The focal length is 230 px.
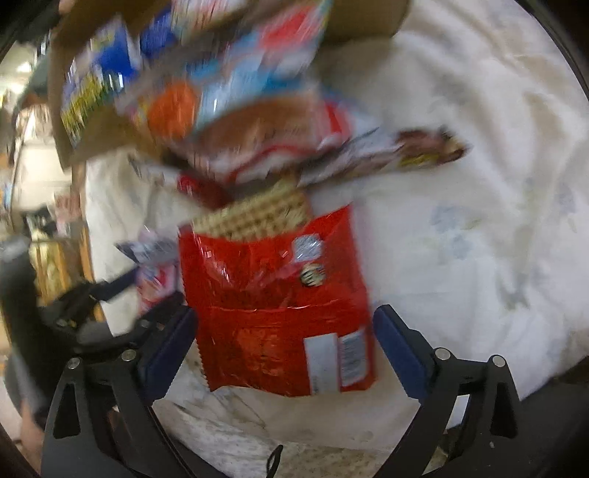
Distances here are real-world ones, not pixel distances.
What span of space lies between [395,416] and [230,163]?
0.621 feet

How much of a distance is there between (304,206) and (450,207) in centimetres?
8.1

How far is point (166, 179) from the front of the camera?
13.0 centimetres

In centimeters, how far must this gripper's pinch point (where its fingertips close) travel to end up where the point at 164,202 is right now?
14.1

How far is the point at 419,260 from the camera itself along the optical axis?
10.5cm

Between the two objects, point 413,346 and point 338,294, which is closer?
point 413,346

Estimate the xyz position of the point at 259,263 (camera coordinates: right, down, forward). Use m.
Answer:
(-0.013, 0.009, 0.111)

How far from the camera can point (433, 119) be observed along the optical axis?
92 millimetres

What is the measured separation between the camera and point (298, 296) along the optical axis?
10.3cm

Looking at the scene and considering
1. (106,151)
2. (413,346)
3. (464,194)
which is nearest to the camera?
(413,346)

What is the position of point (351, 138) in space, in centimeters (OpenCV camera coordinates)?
(3.2, -5.1, 9.8)

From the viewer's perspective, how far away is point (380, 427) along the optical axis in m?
0.114

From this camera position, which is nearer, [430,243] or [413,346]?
[413,346]

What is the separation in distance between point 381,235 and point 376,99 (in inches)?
3.13

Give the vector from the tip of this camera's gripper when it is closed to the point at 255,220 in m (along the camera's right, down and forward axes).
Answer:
(-0.018, -0.050, 0.002)

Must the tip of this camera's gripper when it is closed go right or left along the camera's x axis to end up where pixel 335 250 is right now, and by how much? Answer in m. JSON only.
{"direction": "right", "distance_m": 0.022}

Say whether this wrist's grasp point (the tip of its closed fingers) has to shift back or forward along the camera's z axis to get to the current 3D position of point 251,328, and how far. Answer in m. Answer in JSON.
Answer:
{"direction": "back", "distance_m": 0.023}

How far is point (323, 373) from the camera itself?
10.0 cm

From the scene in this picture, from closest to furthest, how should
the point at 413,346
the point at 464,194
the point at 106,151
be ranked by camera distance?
the point at 413,346 < the point at 464,194 < the point at 106,151

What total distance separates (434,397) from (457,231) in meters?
0.086

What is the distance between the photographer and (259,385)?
0.109 meters

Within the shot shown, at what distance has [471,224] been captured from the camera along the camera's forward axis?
9.0cm

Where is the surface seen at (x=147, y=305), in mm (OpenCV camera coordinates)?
(-105, 46, 145)

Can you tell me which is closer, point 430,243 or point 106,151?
point 430,243

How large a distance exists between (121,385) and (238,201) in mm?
114

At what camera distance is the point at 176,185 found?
0.416ft
